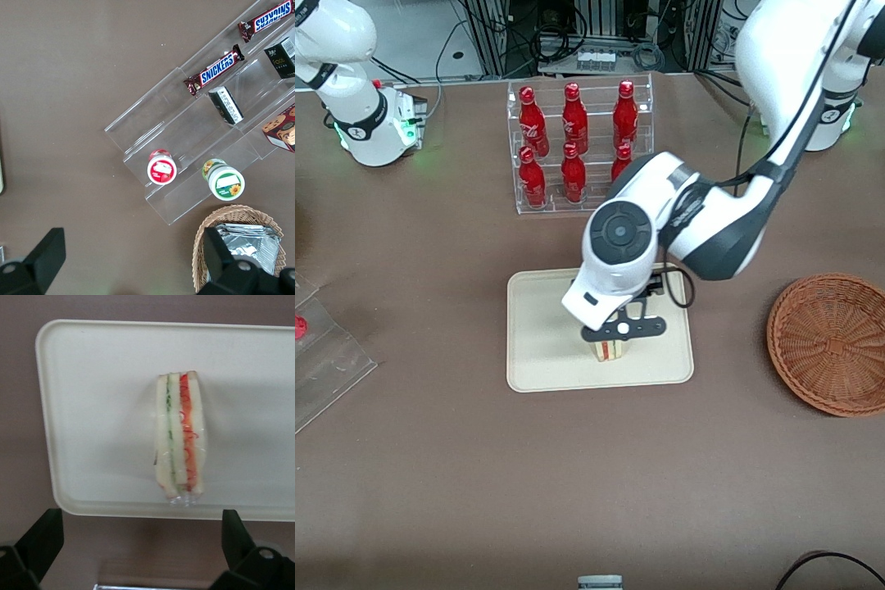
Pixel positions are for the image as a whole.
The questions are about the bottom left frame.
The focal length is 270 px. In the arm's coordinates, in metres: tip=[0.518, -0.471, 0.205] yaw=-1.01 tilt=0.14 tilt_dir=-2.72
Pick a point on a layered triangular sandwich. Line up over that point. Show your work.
Layered triangular sandwich: pixel (181, 438)
Where the gripper would land: (155, 432)
Gap right in the image ≈ 0.029 m
Gap up in the image ≈ -0.003 m
Image right, in the arm's axes = (cos(yaw), sin(yaw)) = (cos(-1.01), sin(-1.01)) = (0.532, -0.847)
Image up, in the arm's axes = (-sin(yaw), cos(yaw)) = (0.847, 0.532)
Move = gap right · image right + gap up · image up = 0.029 · (0.532, -0.847) + (-0.003) · (0.847, 0.532) = (0.013, -0.026) m
Target = tip + move = (0.518, -0.471) + (0.013, -0.026) = (0.531, -0.497) m
Distance to move = √(0.013² + (-0.026)²) = 0.029 m
Lined up before the move (within 0.02 m)? 0.029 ≥ 0.02, so no
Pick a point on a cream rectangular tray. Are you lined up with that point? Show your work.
Cream rectangular tray: pixel (94, 394)
Where the gripper would land: (155, 432)
Gap right in the image ≈ -0.079 m
Gap up in the image ≈ 0.034 m
Image right, in the arm's axes = (cos(yaw), sin(yaw)) = (cos(-1.01), sin(-1.01)) = (0.532, -0.847)
Image up, in the arm's axes = (-sin(yaw), cos(yaw)) = (0.847, 0.532)
Move = gap right · image right + gap up · image up = -0.079 · (0.532, -0.847) + 0.034 · (0.847, 0.532) = (-0.013, 0.085) m
Target = tip + move = (0.518, -0.471) + (-0.013, 0.085) = (0.505, -0.386) m
Distance to move = √((-0.013)² + 0.085²) = 0.086 m
Lined up (within 0.02 m)? 0.086 ≥ 0.02, so no
